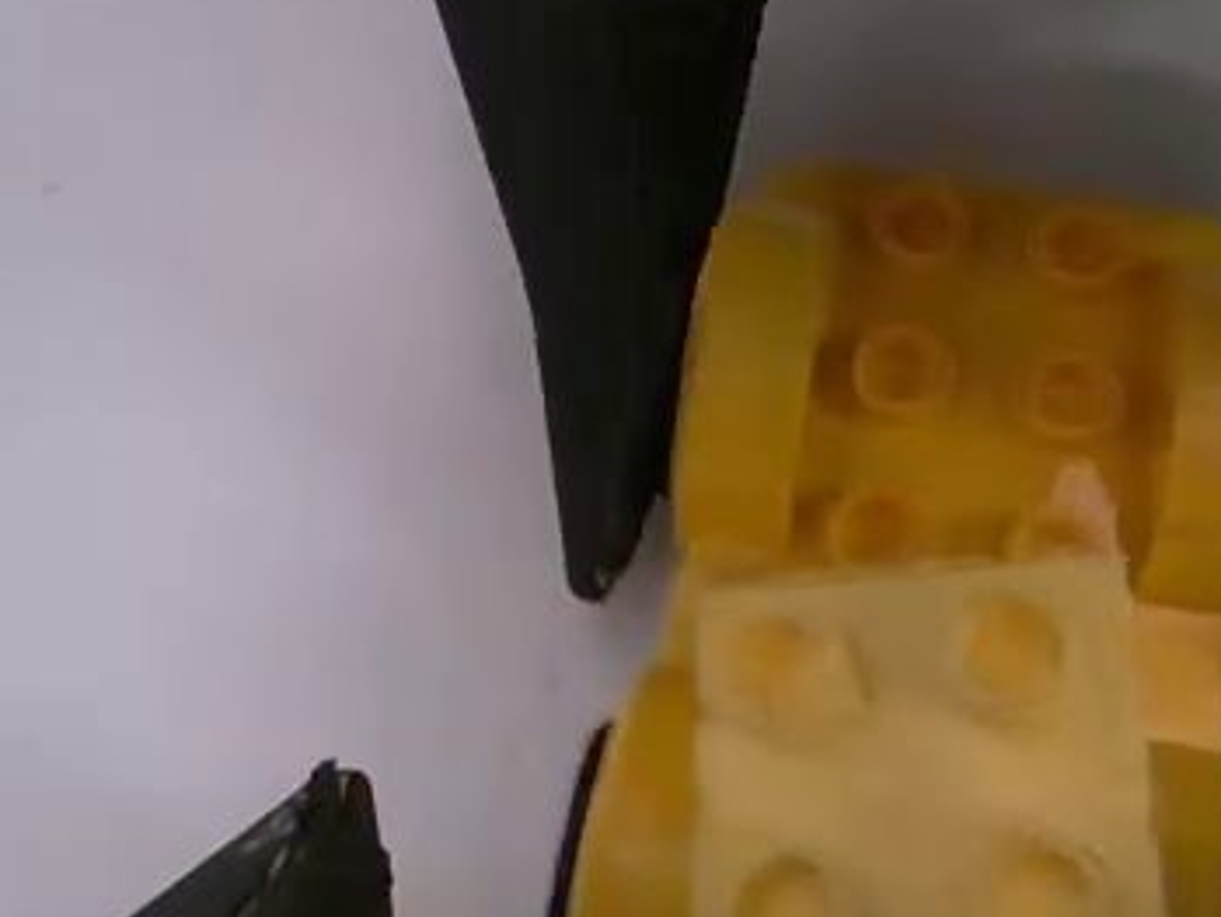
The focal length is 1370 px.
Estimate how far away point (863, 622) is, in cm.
9.8
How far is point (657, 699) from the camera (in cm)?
11.2
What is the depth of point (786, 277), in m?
0.13
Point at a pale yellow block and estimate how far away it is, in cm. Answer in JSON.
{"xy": [926, 897], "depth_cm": 9.0}
